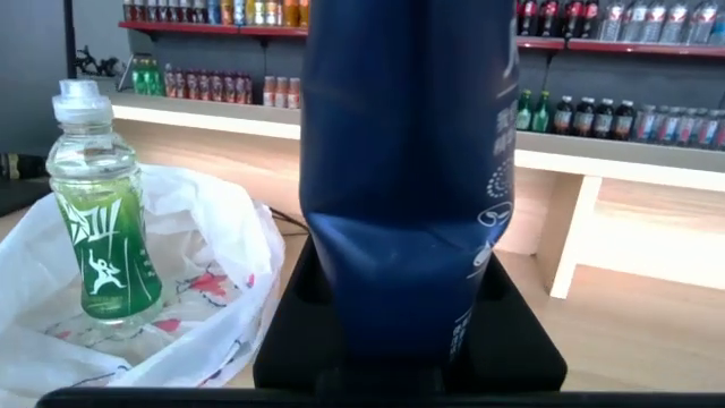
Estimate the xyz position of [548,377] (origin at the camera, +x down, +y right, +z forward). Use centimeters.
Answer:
(3.0, 3.3, 6.5)

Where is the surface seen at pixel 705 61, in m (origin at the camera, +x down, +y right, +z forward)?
(-0.623, 1.485, 1.587)

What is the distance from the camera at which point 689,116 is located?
1192 millimetres

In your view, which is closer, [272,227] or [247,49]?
[272,227]

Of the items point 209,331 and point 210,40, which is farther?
point 210,40

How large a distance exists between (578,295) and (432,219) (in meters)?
0.495

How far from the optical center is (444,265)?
0.057 metres

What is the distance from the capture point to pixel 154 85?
201.2 cm

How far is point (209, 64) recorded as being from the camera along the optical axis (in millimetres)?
2123

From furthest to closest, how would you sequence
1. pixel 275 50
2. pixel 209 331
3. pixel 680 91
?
pixel 275 50
pixel 680 91
pixel 209 331

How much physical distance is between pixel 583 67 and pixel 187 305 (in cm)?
200.5

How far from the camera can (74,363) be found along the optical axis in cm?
31.7

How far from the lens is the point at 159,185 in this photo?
17.61 inches

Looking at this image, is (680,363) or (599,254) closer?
(680,363)

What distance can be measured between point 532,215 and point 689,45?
1605mm

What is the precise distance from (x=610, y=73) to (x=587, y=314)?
69.04 inches

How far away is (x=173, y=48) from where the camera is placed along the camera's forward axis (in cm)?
212.6

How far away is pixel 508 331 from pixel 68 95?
36.2cm

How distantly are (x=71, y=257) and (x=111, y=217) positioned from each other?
0.125m

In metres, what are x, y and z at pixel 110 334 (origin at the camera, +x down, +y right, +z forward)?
(0.123, -0.238, 0.354)

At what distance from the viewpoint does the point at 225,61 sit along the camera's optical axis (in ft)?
6.882

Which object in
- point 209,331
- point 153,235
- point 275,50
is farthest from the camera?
point 275,50

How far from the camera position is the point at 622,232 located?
495mm
